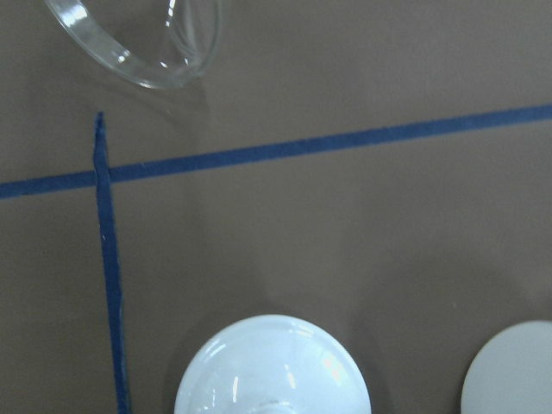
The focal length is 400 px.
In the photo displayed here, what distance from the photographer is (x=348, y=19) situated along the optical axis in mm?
262

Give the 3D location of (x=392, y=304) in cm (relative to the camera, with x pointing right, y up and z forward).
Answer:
(7.0, -5.8, 24.2)

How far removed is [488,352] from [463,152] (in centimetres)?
12.1

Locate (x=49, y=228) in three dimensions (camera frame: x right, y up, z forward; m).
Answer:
(-0.137, -0.012, 0.243)

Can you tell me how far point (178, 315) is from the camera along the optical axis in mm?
238

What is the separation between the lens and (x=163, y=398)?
0.762 ft

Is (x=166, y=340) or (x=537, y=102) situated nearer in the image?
(x=166, y=340)

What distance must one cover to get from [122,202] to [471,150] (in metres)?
0.220

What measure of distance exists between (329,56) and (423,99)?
0.218ft

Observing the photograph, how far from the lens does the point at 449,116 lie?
10.08 inches

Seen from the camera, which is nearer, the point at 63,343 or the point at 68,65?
the point at 63,343

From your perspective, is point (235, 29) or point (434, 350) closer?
point (434, 350)

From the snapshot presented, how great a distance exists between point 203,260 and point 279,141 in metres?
0.087

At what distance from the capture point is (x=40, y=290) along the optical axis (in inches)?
9.38

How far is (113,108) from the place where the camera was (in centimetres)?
25.2

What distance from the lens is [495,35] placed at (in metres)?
0.263

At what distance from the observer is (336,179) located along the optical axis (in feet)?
0.819

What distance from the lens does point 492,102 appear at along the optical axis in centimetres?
25.8

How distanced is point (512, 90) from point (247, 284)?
211 mm

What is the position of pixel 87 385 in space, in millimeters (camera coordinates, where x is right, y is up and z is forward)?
(-110, -103, 232)

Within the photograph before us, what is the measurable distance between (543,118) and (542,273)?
9.9 centimetres
